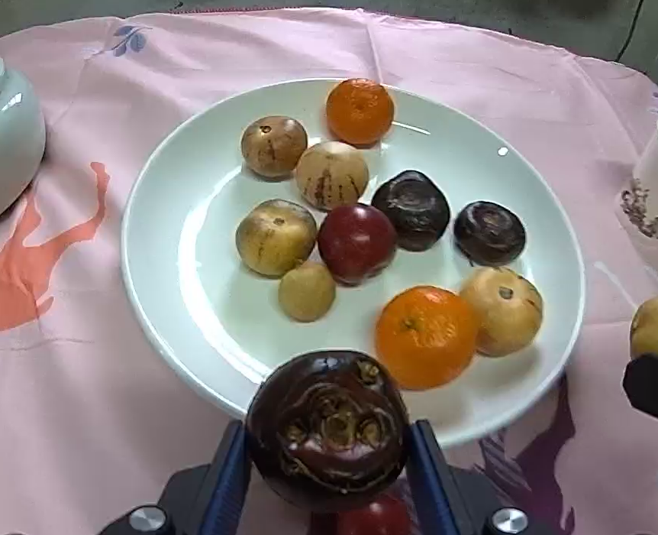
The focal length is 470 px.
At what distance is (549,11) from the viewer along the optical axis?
2.801 ft

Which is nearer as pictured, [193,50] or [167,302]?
[167,302]

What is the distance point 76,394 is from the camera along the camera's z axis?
0.640ft

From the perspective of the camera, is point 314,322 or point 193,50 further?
point 193,50

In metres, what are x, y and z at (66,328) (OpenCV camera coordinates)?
(-0.135, 0.029, 0.213)

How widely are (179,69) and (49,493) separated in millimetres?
318

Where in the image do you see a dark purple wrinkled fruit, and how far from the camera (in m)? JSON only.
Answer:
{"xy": [328, 430], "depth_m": 0.105}

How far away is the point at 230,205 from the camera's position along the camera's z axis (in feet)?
0.888

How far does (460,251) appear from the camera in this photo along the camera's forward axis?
0.273m

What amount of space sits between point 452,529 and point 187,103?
31.4 centimetres

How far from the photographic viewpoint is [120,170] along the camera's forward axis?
0.276 meters

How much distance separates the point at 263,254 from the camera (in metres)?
0.225

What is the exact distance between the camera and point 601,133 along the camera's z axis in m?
0.378

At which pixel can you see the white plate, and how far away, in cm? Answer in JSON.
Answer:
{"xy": [175, 254], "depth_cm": 24.0}

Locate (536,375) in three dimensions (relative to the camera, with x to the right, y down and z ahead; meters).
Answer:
(0.100, 0.050, 0.205)

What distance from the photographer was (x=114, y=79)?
0.322 metres

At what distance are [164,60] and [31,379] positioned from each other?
277mm

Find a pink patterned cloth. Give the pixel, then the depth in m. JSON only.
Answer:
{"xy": [21, 408], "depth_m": 0.186}

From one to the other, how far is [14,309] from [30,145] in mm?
114

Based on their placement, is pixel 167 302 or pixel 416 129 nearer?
pixel 167 302
